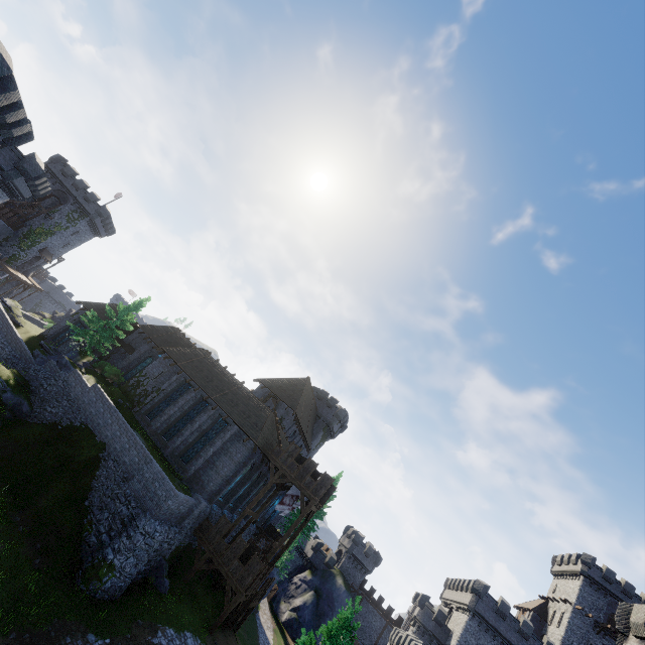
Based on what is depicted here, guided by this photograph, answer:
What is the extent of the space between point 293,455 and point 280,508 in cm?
503

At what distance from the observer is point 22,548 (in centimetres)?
1761

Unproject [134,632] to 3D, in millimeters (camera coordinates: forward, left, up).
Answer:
(17828, 10390, -17132)

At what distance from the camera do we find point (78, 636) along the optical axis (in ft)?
52.1

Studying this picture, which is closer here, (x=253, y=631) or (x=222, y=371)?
(x=222, y=371)

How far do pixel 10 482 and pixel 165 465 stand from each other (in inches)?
374

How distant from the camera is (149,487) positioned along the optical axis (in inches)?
890

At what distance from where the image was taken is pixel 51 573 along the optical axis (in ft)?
58.3

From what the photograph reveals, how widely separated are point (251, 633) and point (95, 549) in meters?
29.3

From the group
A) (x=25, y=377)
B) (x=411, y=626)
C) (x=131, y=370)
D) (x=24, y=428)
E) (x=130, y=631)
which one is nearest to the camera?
(x=130, y=631)

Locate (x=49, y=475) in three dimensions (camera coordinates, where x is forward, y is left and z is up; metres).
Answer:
(22.22, 18.78, -10.52)

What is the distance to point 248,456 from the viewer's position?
2939 cm

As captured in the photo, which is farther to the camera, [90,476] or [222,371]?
[222,371]

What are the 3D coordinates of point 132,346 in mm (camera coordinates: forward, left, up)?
(40344, 23765, -2963)

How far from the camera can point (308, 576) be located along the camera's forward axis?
55.6 m

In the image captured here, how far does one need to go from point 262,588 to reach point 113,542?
14.5 meters

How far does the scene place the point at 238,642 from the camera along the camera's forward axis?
93.8ft

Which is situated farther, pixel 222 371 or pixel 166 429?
pixel 222 371

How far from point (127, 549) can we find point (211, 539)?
305 inches

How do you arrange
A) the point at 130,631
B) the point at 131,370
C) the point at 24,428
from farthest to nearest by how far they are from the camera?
the point at 131,370
the point at 24,428
the point at 130,631

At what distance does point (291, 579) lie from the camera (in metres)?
55.5

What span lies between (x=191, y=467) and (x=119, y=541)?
7773mm

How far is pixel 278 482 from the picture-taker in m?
28.2
